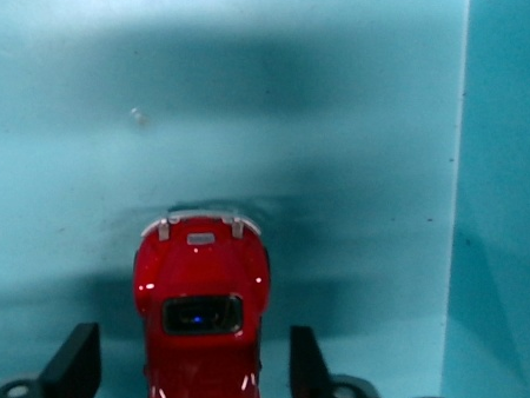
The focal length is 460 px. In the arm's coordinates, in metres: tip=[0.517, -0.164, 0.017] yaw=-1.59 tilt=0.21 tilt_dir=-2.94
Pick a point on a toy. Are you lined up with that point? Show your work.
Toy: pixel (201, 351)
Spot straight below the gripper: (197, 347)
Gap right in the picture ~ 0.002 m
Gap up in the picture ~ 0.012 m
Picture right, in the arm's axes = (cos(yaw), sin(yaw)) = (cos(-1.59), sin(-1.59)) = (-0.019, -1.000)
Picture up, in the arm's axes = (-sin(yaw), cos(yaw)) = (1.000, -0.019)
Move = gap right * picture right + gap up * picture up = 0.002 * (-0.019, -1.000) + 0.012 * (1.000, -0.019) = (0.012, -0.002) m
New position = tip + move = (0.517, -0.164) + (0.012, -0.002) = (0.529, -0.166) m
Length of the move = sqrt(0.012**2 + (-0.002)**2) = 0.012 m
Lined up (within 0.02 m)? 0.012 < 0.02, so yes
